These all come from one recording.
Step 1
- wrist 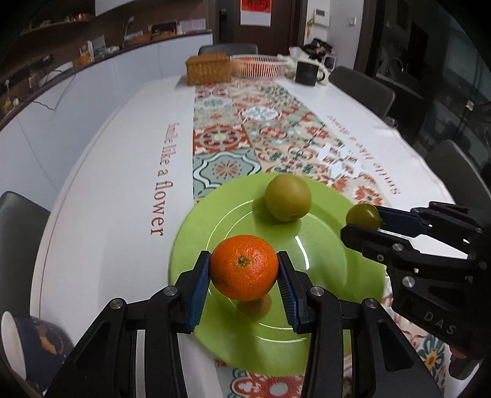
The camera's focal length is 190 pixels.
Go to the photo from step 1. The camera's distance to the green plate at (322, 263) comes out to 18 cm.
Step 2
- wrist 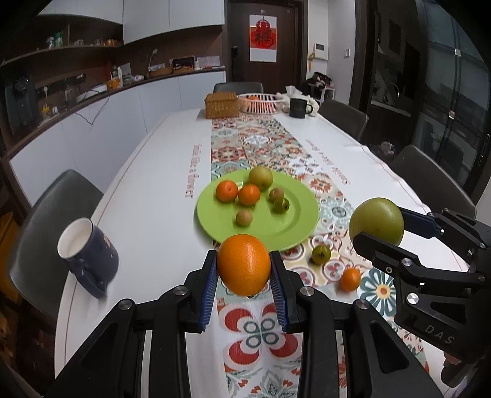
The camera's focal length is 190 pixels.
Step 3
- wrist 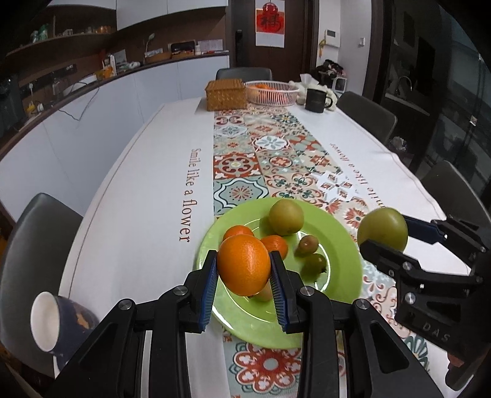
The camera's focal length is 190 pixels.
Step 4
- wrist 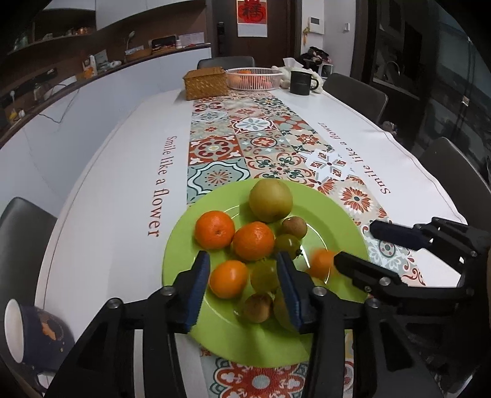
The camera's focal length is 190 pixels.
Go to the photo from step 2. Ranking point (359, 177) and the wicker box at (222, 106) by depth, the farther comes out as the wicker box at (222, 106).
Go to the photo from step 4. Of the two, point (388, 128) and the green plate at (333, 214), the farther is point (388, 128).
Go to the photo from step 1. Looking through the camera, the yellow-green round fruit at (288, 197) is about 18 cm away.
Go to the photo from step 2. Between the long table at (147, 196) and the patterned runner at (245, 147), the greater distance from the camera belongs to the patterned runner.
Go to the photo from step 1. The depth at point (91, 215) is 21 cm.
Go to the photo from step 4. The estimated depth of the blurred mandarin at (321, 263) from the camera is 16 cm.
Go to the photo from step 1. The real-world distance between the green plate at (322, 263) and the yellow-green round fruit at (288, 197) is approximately 8 cm.
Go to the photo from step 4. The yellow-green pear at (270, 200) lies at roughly 20 cm from the camera.
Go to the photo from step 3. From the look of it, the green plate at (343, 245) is 24 cm from the camera.
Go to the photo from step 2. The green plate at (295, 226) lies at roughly 30 cm from the camera.
